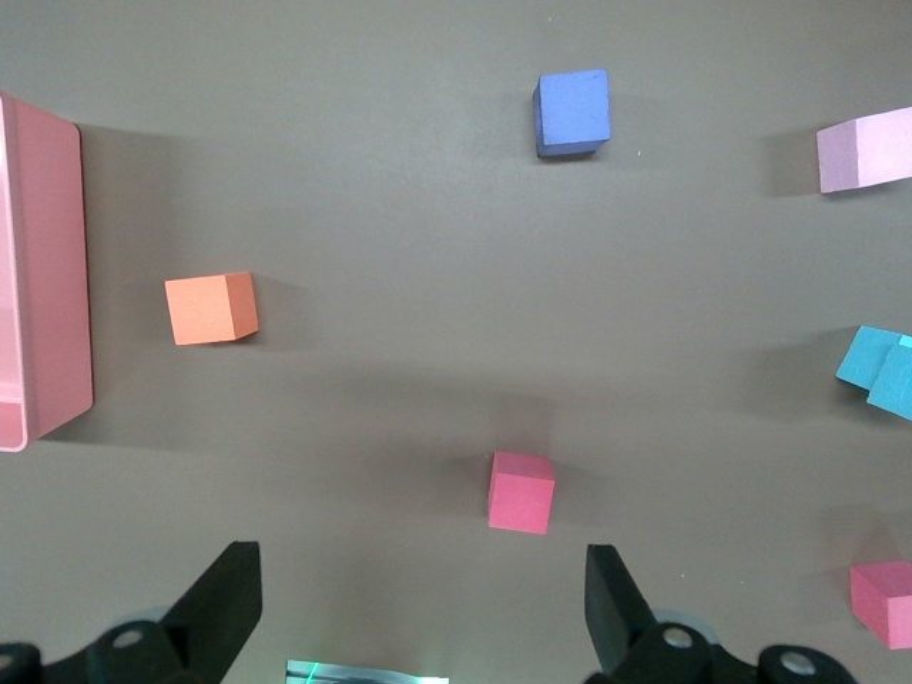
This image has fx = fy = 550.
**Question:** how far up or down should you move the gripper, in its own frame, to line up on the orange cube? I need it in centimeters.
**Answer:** 6.9 centimeters up

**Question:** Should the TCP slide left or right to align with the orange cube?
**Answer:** left

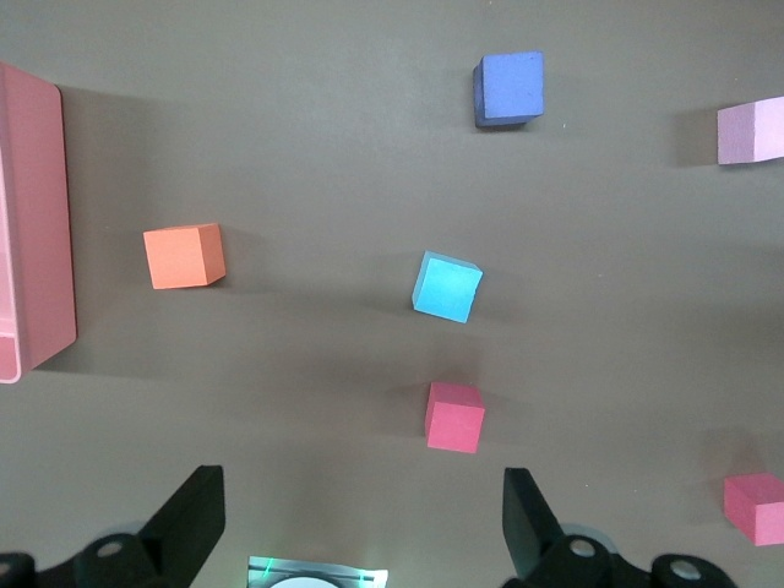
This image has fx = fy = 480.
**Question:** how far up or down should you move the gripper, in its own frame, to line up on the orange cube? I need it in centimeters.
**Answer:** 8.0 centimeters up

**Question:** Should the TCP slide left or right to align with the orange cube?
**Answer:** left

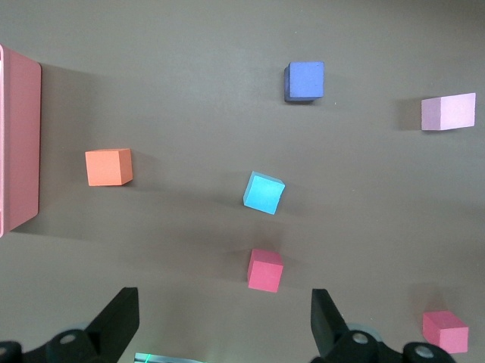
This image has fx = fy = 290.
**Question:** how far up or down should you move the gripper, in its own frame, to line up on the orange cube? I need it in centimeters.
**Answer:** 6.4 centimeters up

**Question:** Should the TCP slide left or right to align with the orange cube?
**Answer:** left

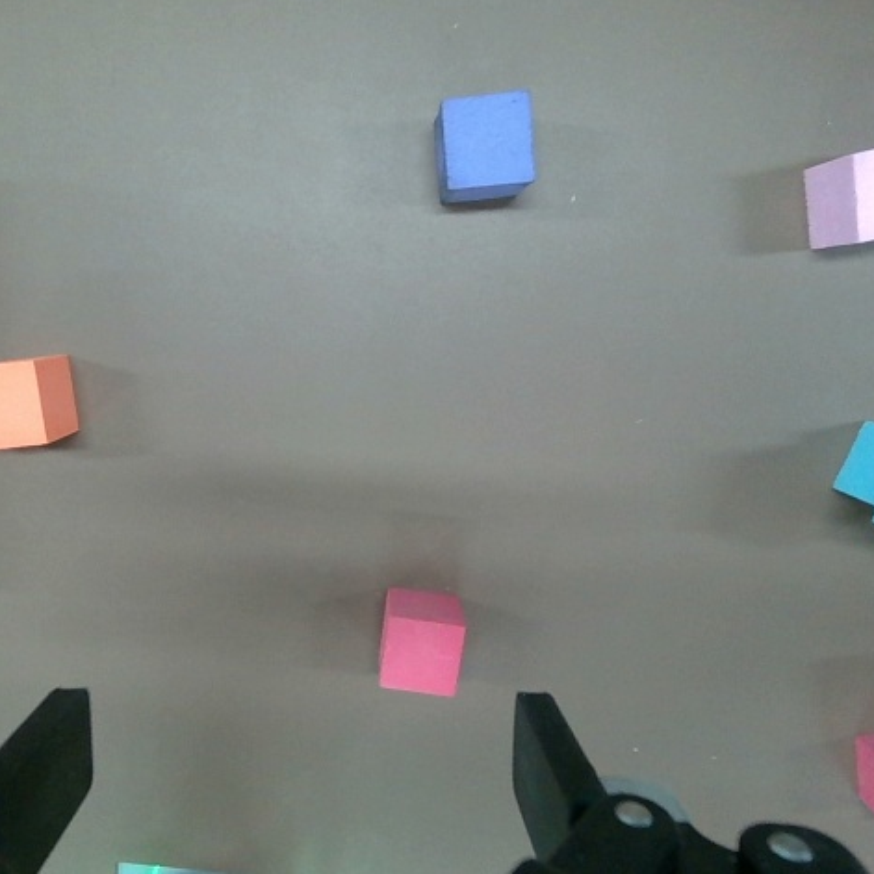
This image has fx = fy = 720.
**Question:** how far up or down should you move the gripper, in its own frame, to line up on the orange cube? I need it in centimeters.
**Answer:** 5.6 centimeters up

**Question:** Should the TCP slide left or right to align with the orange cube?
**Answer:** left

